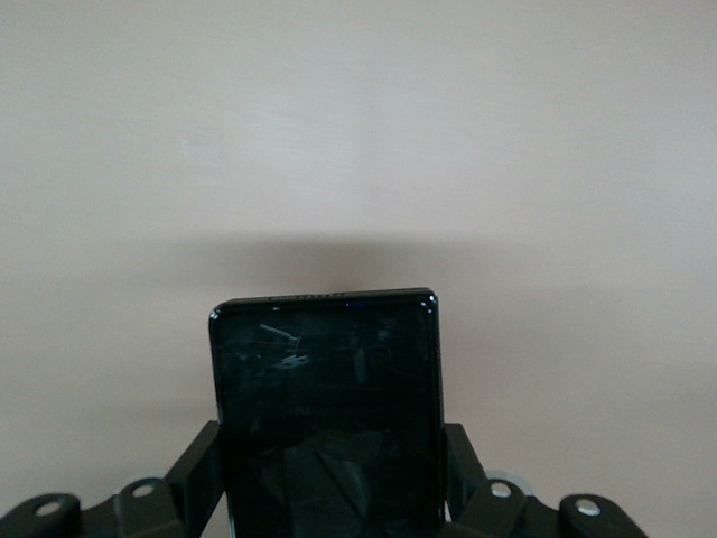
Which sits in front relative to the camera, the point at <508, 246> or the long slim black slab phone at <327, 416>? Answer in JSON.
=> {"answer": "long slim black slab phone at <327, 416>"}
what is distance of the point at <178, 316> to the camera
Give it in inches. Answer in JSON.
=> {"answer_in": 10.0}
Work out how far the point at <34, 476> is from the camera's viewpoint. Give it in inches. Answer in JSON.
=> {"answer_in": 10.6}
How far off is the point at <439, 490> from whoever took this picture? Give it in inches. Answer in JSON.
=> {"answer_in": 5.4}
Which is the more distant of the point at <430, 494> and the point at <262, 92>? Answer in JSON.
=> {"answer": "point at <262, 92>"}
